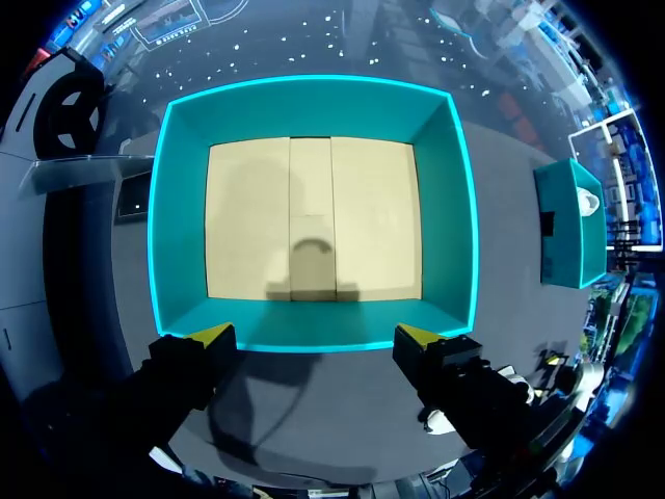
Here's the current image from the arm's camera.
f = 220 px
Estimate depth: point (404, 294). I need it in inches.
13.3 inches
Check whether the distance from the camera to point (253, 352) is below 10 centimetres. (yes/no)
no
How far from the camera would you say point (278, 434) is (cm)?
33.9 centimetres
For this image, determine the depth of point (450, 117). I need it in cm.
20.5 centimetres
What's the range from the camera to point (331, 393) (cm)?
34.1 centimetres
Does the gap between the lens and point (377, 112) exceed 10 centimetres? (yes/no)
yes
